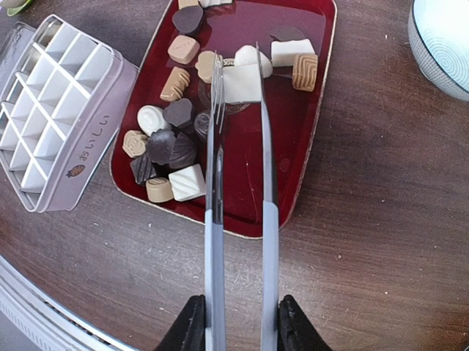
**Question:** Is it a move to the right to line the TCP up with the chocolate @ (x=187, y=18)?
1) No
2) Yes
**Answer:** 1

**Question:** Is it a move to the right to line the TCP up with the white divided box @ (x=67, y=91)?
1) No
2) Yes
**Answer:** 1

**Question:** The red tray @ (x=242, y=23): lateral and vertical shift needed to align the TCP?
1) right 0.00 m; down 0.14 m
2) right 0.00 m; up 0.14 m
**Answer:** 2

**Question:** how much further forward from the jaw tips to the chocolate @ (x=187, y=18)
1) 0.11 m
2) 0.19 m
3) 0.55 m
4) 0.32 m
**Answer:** 2

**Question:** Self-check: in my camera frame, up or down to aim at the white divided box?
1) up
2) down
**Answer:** 1

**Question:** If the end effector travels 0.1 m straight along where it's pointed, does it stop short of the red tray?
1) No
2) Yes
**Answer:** 2

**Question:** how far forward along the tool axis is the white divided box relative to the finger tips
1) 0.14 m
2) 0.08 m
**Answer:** 1

